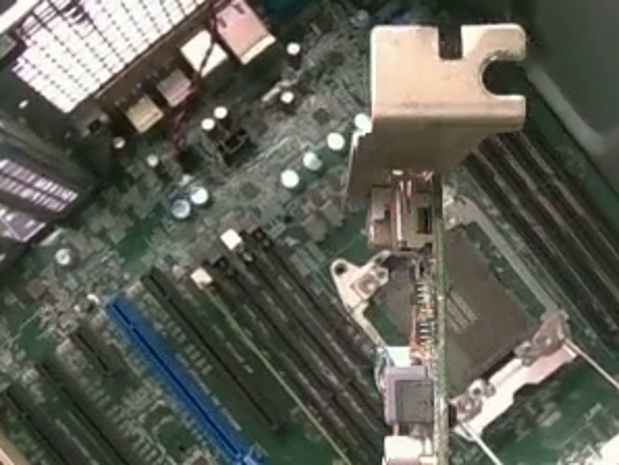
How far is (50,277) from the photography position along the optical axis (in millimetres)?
374

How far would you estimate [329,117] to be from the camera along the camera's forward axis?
377 mm

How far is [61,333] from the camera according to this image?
371mm

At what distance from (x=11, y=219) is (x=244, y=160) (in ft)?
0.33

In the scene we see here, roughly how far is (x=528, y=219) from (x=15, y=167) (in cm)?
21.5

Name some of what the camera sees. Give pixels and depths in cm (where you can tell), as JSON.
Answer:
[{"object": "motherboard", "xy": [119, 459], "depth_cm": 35.6}, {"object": "processor socket", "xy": [522, 356], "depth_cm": 36.0}, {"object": "gpu", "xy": [408, 397]}]

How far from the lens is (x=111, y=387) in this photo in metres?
0.37

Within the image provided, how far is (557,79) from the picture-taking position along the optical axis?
1.153 ft

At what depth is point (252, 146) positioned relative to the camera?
1.235ft

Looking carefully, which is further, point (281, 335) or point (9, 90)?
point (281, 335)

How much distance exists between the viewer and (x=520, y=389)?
351mm

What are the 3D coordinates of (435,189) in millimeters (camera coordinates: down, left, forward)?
(-7, -22, 147)

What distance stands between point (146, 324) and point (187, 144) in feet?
0.27

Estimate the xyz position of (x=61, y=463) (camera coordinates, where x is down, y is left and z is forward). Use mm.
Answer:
(102, 109, 357)

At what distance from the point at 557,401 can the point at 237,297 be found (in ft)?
0.50

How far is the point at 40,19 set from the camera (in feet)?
0.86

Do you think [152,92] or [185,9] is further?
[152,92]

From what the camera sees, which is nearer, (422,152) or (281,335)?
(422,152)
